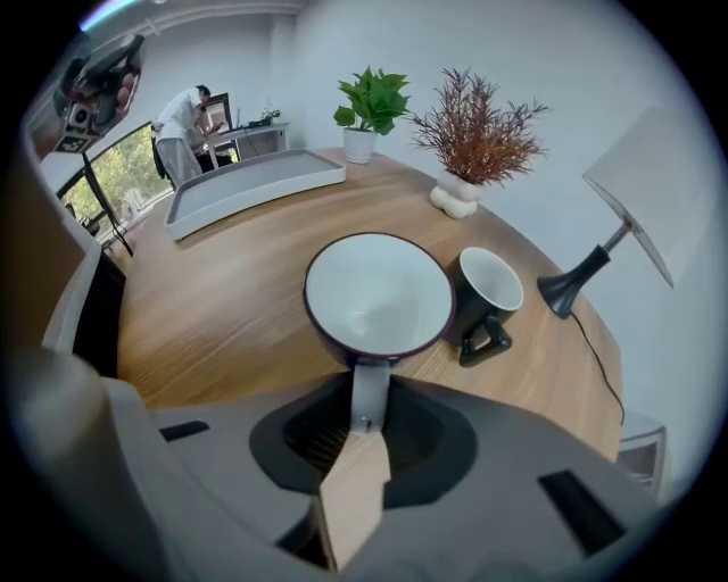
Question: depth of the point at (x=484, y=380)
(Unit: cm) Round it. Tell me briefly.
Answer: Along the camera's viewing axis, the point at (x=484, y=380) is 14 centimeters out.

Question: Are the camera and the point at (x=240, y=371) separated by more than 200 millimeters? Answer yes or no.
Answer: no

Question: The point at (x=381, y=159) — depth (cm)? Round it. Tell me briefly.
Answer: In this image, the depth of the point at (x=381, y=159) is roughly 52 centimeters.

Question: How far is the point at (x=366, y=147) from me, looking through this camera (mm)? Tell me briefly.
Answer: The camera sees the point at (x=366, y=147) at a depth of 417 millimeters.

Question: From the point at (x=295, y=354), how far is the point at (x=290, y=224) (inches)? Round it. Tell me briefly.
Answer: The point at (x=295, y=354) and the point at (x=290, y=224) sit about 8 inches from each other.

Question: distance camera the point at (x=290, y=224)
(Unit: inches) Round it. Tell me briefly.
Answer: From the viewpoint of this photo, the point at (x=290, y=224) is 10 inches away.

